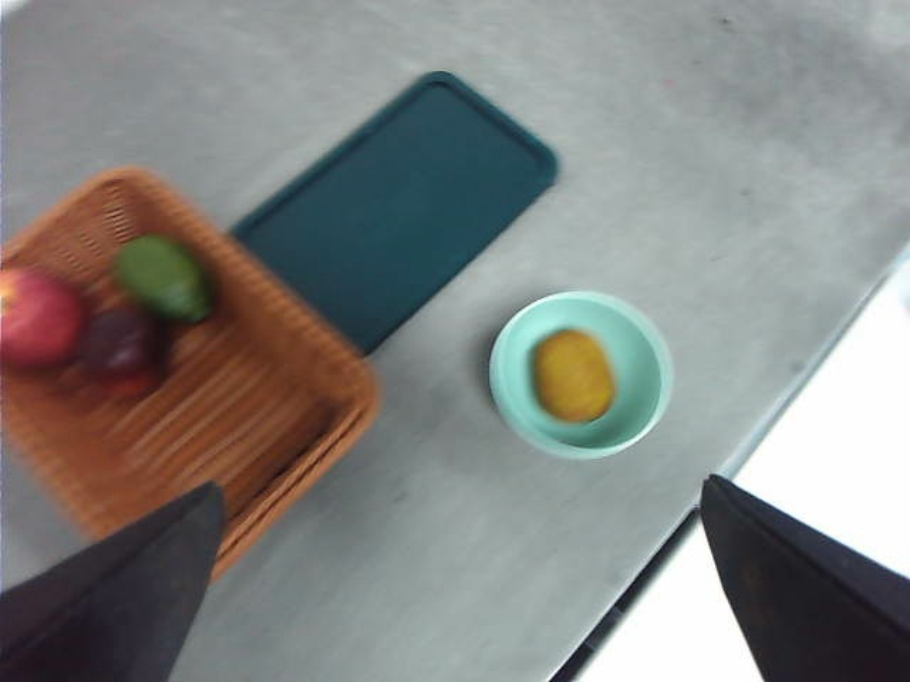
<question>Would the hand remain short of the green fruit at pixel <157, 269> following a 24 cm forward move along its axis?
a) Yes
b) No</question>
<answer>a</answer>
<question>What's the z-distance of the teal bowl at pixel <633, 344> from the camera?
a) 48 cm
b) 137 cm
c) 81 cm</question>
<answer>a</answer>
<question>Is the red apple at pixel <43, 311> at a distance of less than 100 cm from the tips of the gripper fingers?
a) No
b) Yes</question>
<answer>b</answer>
<question>Could you tell me how far to the left or right the teal bowl at pixel <633, 344> is from the fingers?
a) left 12 cm
b) right 12 cm</question>
<answer>b</answer>
<question>Determine the left-right offset of the green fruit at pixel <157, 269> from the fingertips.
a) left 22 cm
b) right 22 cm</question>
<answer>a</answer>
